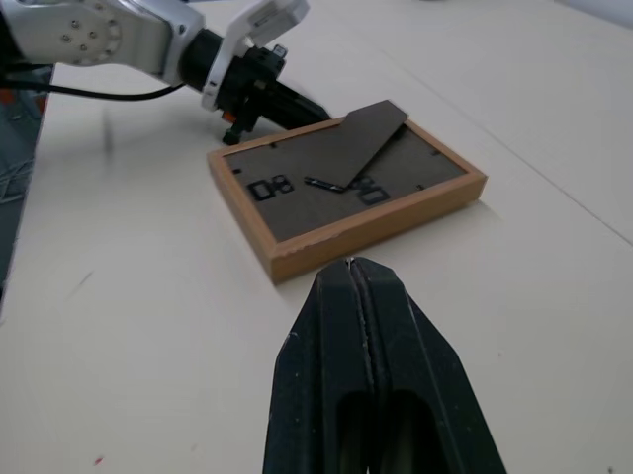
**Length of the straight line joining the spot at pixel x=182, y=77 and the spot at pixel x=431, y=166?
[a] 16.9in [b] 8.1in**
[b]

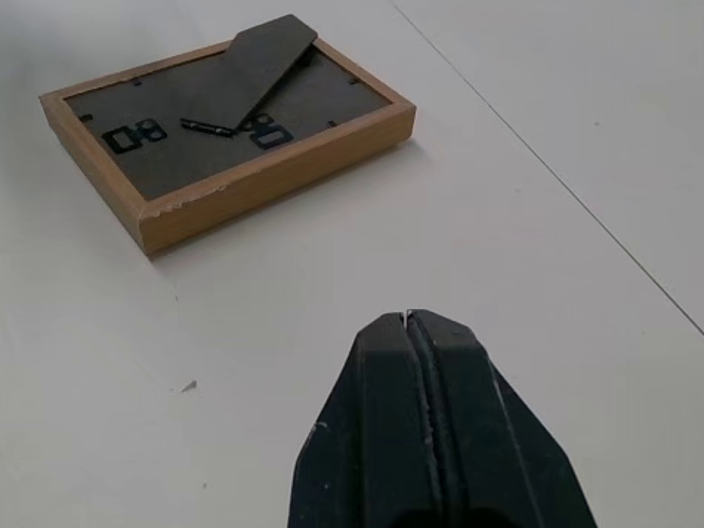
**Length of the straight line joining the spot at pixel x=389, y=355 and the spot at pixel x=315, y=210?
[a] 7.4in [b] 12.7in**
[a]

